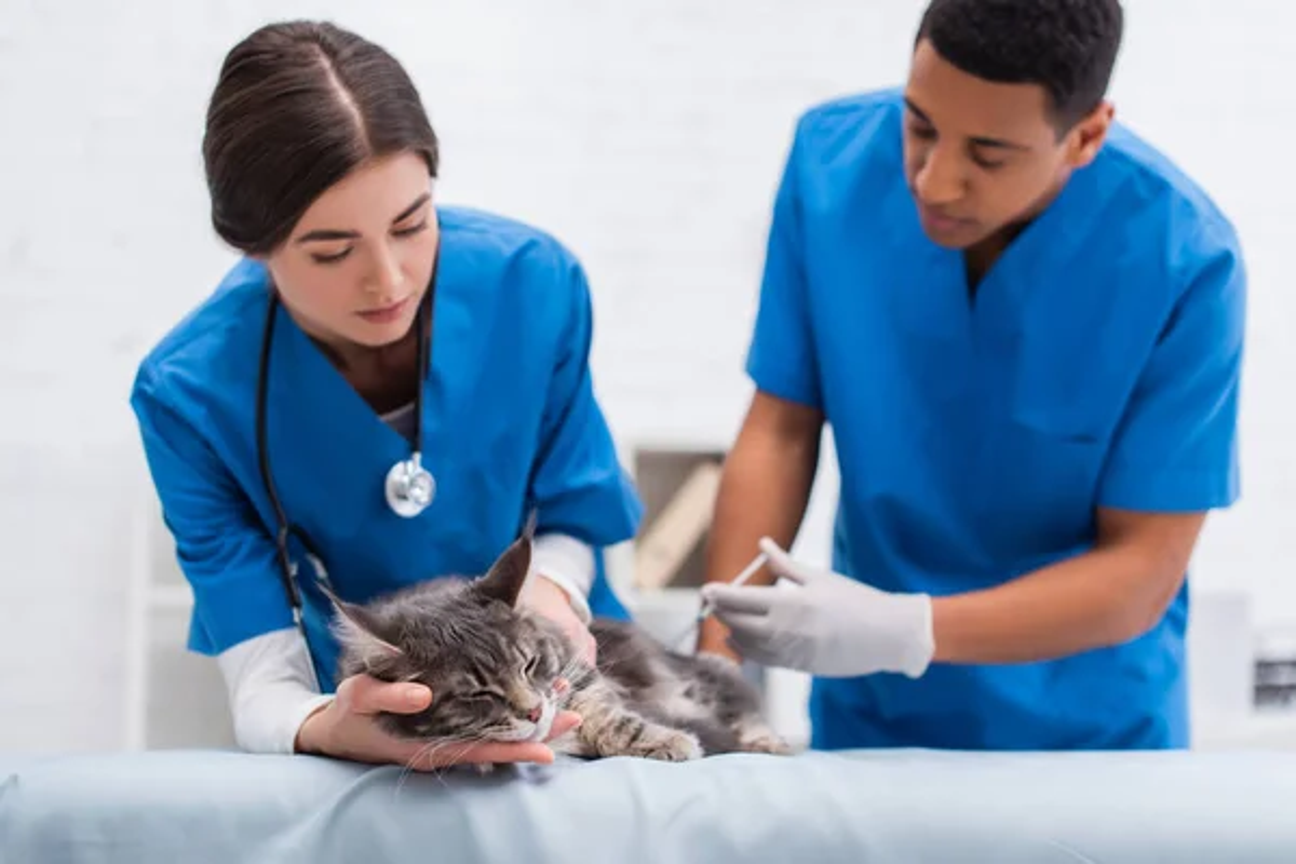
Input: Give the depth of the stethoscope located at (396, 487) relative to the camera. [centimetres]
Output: Approx. 154.5 cm.
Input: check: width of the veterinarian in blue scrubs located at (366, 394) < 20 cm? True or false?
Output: False.
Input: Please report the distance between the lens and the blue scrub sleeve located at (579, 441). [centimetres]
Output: Approx. 164.5 cm.
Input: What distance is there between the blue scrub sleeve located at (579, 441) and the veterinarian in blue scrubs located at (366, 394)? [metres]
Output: Approx. 0.177 m.
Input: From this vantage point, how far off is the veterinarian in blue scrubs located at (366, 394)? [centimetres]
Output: Approx. 160.0 cm.
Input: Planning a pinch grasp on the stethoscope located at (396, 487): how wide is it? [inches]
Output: Approx. 5.6 in.
